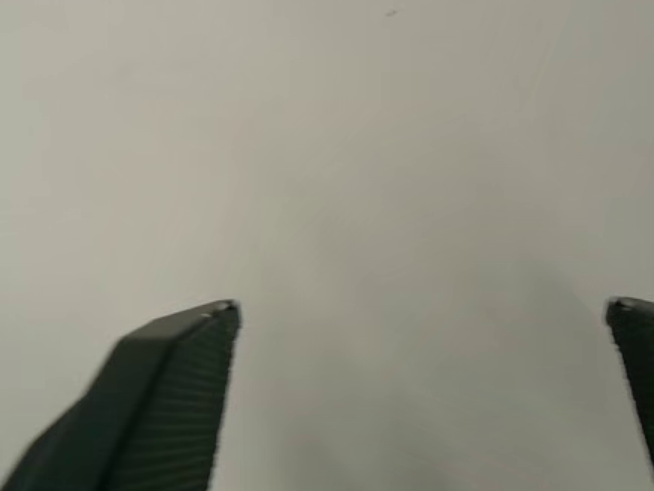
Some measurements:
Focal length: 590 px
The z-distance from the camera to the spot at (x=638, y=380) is 8.8 centimetres.
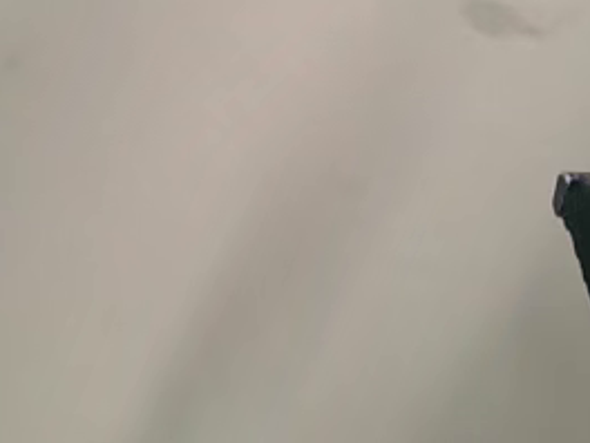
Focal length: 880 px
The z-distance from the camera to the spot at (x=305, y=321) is 18.0 centimetres.
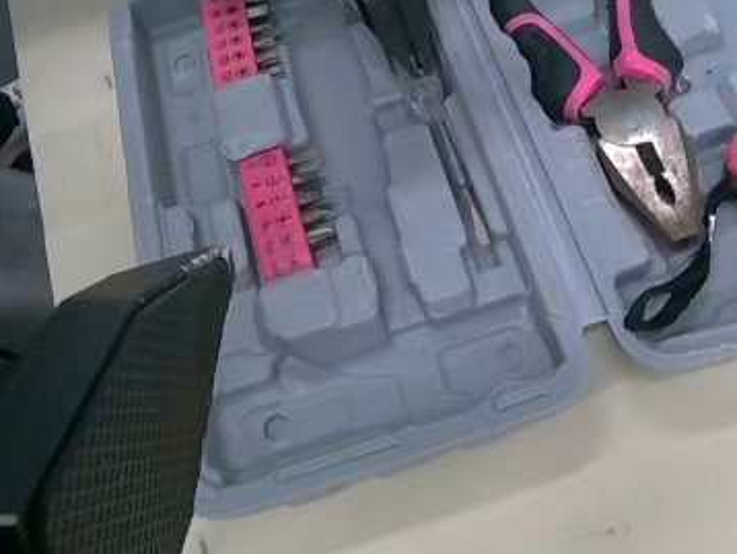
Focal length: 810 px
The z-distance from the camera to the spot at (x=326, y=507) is 23.3 centimetres.
